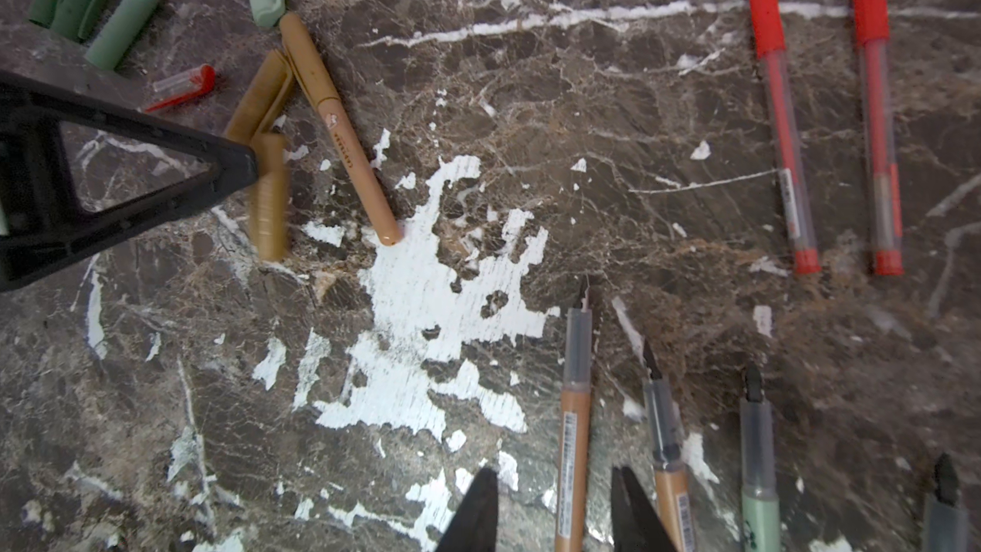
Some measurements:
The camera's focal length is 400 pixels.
the tan pen @ (305, 62) L-R distance from jaws (centimetres; use signs: + is left): 13.1
the tan-brown pen @ (579, 319) L/R of the fingertips: right
the tan pen @ (305, 62) along-axis offset from the jaw tips (centimetres): 16.0
